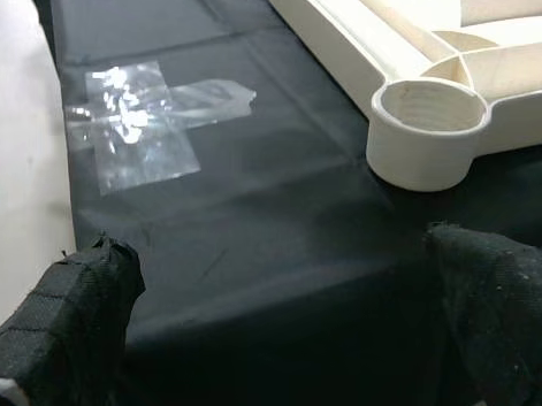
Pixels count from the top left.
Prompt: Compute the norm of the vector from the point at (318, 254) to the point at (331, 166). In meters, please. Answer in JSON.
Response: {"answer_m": 0.070}

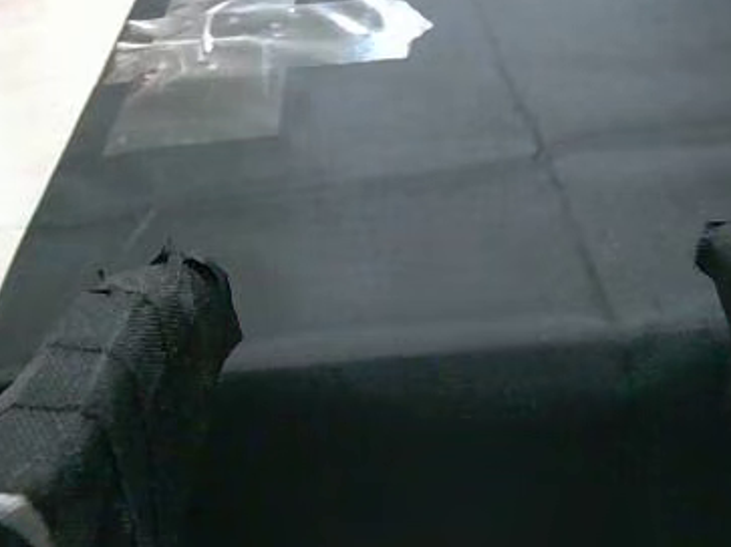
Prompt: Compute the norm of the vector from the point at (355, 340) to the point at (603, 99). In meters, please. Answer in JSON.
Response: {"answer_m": 0.132}

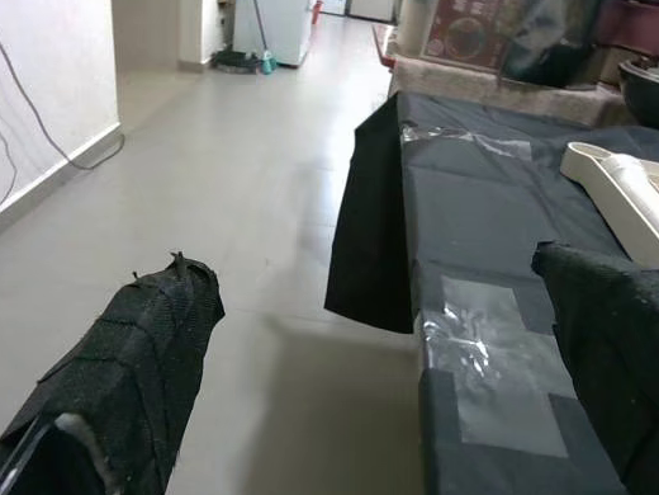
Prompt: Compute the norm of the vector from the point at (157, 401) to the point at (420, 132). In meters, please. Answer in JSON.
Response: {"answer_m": 0.636}

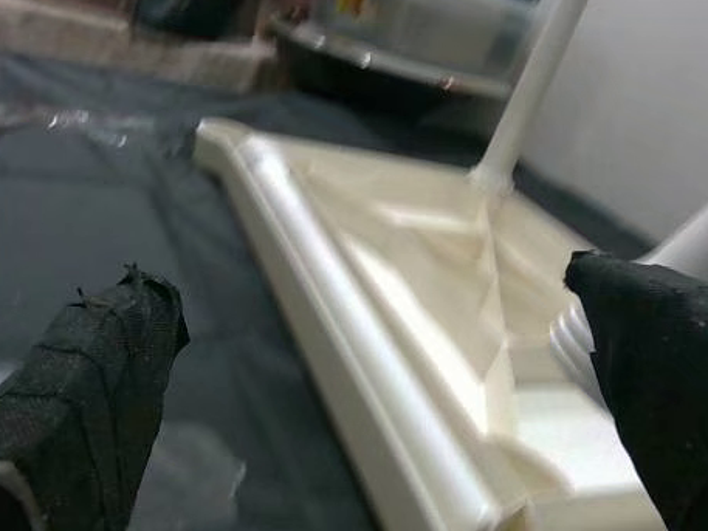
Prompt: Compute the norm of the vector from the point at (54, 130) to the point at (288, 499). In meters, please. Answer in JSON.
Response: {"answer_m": 0.425}

